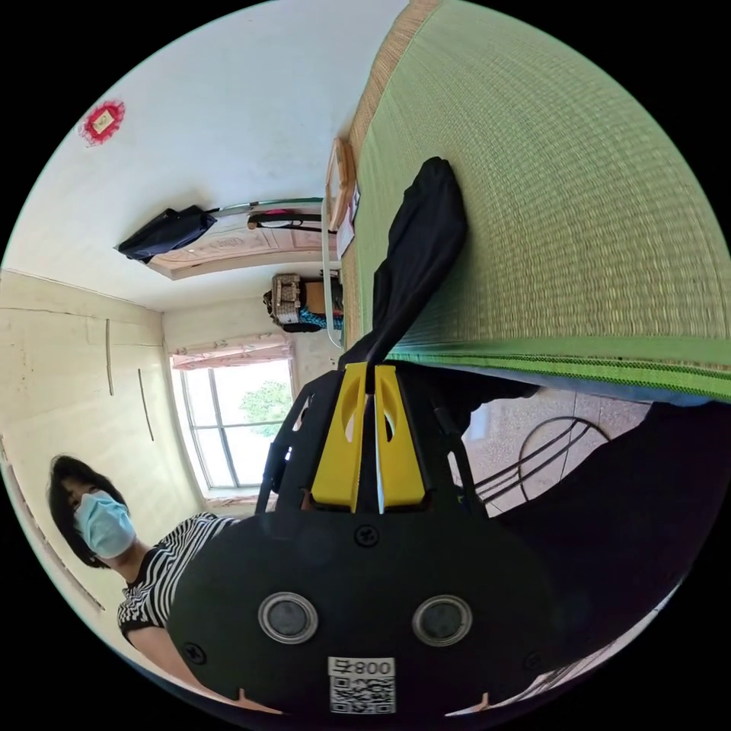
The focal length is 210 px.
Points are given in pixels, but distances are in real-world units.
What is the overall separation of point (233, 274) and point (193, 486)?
13.428 feet

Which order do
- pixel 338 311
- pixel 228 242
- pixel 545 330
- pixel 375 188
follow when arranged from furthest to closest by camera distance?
pixel 338 311
pixel 228 242
pixel 375 188
pixel 545 330

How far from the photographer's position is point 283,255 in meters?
2.260

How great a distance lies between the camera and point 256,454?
380.7 centimetres

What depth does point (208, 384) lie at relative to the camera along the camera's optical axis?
3.415m

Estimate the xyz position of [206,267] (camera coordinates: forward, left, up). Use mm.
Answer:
(2015, 2003, 1287)

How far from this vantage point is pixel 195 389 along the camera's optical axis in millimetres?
3367

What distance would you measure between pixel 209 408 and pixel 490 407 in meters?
4.542

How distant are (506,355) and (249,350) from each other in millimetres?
3835

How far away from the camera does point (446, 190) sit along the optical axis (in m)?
0.249

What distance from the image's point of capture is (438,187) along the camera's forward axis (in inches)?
10.39

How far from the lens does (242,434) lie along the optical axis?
12.128 feet

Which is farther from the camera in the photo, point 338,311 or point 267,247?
point 338,311

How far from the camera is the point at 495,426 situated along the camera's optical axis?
98.6 centimetres

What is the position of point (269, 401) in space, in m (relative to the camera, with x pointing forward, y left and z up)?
(3.713, 1.845, -0.558)

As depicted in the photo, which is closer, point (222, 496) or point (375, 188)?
point (375, 188)

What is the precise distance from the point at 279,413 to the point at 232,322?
6.083ft

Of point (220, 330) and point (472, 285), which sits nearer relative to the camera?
point (472, 285)

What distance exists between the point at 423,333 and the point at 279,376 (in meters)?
3.716

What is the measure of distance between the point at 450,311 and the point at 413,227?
0.203 metres

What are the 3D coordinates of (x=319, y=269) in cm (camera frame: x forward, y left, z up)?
(257.9, 64.0, 134.1)

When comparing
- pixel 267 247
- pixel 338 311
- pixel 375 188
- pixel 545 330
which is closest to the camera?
pixel 545 330

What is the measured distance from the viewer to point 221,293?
2847 millimetres
